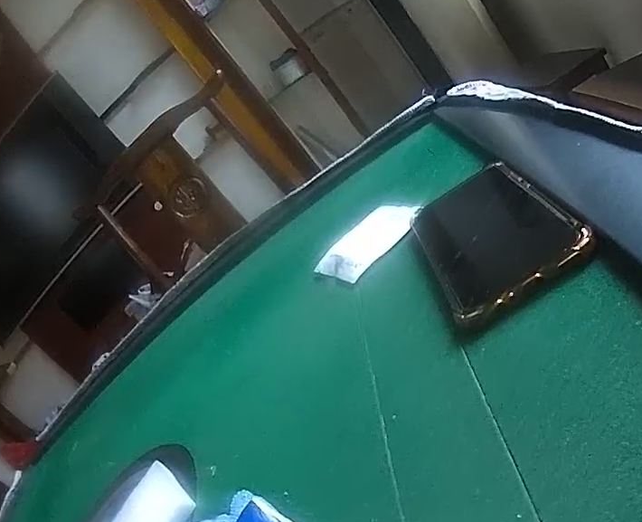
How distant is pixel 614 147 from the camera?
29.7 centimetres

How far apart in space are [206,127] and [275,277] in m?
2.040

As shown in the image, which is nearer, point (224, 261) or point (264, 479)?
point (264, 479)

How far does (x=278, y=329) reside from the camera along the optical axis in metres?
0.423

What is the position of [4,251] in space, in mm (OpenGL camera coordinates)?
(-1554, 153, -2412)

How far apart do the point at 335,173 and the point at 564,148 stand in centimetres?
35.2

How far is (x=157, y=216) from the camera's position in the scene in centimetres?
251.4

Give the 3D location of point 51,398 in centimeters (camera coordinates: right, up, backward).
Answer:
(-157.1, -64.8, -285.1)

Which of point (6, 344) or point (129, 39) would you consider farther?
point (6, 344)

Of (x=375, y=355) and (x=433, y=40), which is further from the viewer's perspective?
(x=433, y=40)

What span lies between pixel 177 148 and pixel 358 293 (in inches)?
38.53

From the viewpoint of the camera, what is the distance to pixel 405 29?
1.886 metres

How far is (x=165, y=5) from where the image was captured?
213.0 cm

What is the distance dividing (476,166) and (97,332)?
8.670 ft

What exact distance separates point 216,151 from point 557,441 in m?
2.421

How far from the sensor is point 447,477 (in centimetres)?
19.4

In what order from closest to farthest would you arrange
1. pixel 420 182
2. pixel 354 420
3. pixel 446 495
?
pixel 446 495 → pixel 354 420 → pixel 420 182

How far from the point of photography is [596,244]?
0.794 ft

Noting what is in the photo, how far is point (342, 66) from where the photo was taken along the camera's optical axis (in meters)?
2.232

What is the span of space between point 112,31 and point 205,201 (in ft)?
4.922

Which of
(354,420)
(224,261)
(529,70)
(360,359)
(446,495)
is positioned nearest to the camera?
(446,495)

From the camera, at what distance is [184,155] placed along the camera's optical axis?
1.240 metres

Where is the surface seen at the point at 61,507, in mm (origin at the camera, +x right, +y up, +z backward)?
(-302, -239, -525)
